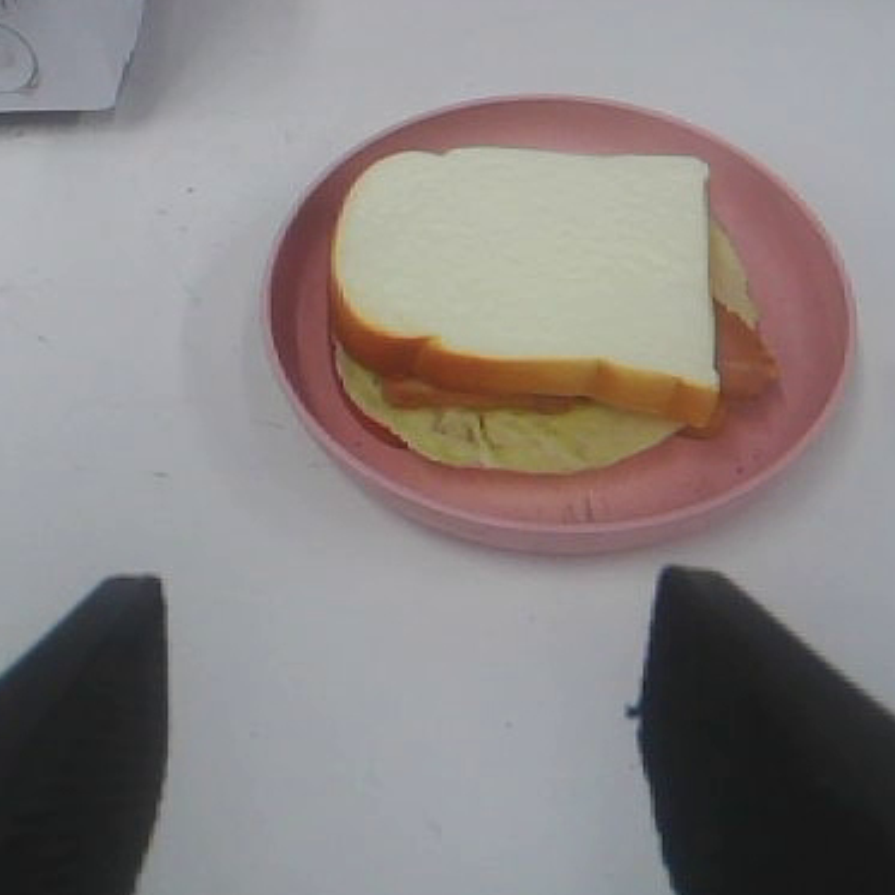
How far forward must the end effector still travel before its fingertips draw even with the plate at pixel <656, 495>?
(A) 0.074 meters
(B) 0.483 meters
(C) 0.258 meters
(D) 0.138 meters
C
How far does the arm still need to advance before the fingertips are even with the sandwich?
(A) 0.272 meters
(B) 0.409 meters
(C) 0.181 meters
A
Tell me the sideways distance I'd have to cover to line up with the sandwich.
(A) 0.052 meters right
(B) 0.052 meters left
A
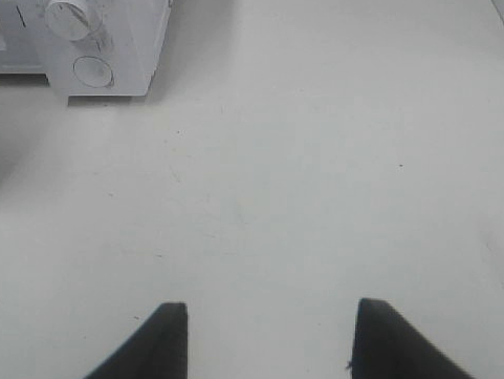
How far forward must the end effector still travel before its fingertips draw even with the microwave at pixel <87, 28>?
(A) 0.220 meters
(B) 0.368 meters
B
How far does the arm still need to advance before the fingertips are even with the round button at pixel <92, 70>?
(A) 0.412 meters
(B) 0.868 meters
A
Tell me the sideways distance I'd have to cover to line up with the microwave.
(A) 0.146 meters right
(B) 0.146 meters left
B
